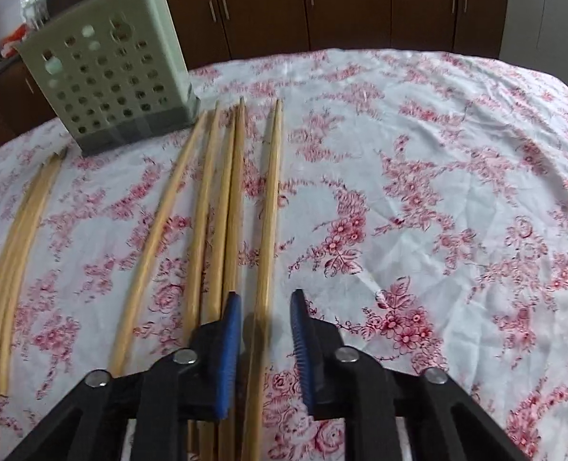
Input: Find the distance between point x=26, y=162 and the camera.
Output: approximately 26.6cm
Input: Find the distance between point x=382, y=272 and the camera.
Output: approximately 14.3cm
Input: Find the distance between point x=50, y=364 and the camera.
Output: approximately 12.2cm
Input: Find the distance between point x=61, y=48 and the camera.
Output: approximately 14.6cm
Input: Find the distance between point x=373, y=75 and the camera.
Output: approximately 27.3cm
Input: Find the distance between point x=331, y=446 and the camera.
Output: approximately 9.8cm
